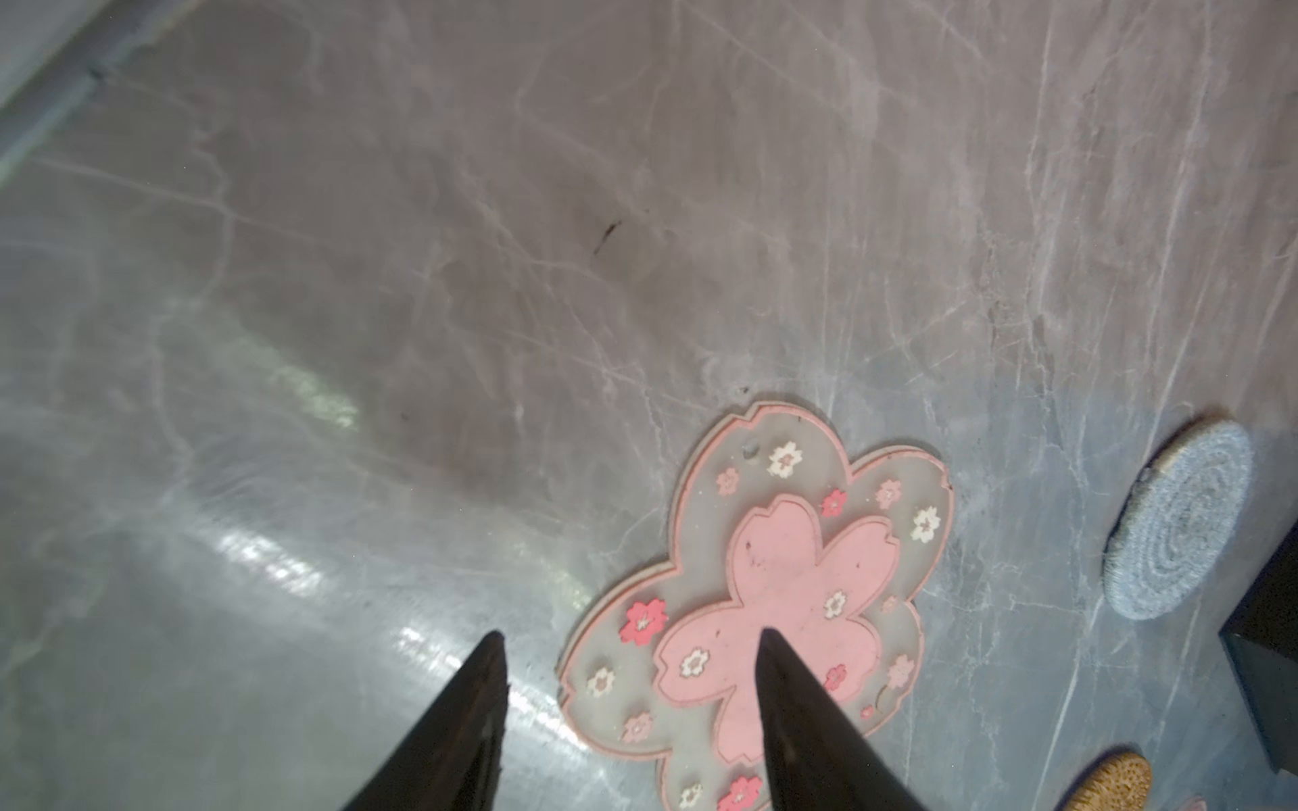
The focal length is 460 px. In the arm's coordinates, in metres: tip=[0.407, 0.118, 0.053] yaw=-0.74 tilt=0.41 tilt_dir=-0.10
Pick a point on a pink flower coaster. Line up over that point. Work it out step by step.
Pink flower coaster: pixel (808, 538)
Spot straight below the gripper: (584, 558)
Error right in the image ≈ 0.078 m
Error up in the image ≈ -0.009 m, after correcting for the viewing angle (in raw pixels, the point is above the landing spot)
Image right, in the arm's axes = (cos(yaw), sin(yaw)) = (cos(-0.74), sin(-0.74)) = (0.738, -0.674)
Image up, in the arm's axes = (-sin(yaw), cos(yaw)) = (0.674, 0.738)
Move = error right · image right + error up · image up = 0.078 · (0.738, -0.674) + (-0.009) · (0.674, 0.738) = (0.051, -0.059) m
Target = tip + move = (0.407, 0.118) + (0.051, -0.059) = (0.458, 0.059) m
Distance to move = √(0.051² + (-0.059)²) = 0.078 m
Lined up to begin with (within 0.02 m)? 0.078 ≥ 0.02, so no
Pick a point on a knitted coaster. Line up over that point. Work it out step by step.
Knitted coaster: pixel (1115, 787)
Spot straight below the gripper: (584, 558)
Error right in the image ≈ 0.337 m
Error up in the image ≈ -0.218 m
Image right, in the arm's axes = (cos(yaw), sin(yaw)) = (cos(-0.74), sin(-0.74)) = (0.738, -0.674)
Image up, in the arm's axes = (-sin(yaw), cos(yaw)) = (0.674, 0.738)
Move = error right · image right + error up · image up = 0.337 · (0.738, -0.674) + (-0.218) · (0.674, 0.738) = (0.102, -0.388) m
Target = tip + move = (0.407, 0.118) + (0.102, -0.388) = (0.509, -0.270) m
Distance to move = √(0.102² + (-0.388)²) = 0.401 m
Lined up to begin with (within 0.02 m)? 0.401 ≥ 0.02, so no
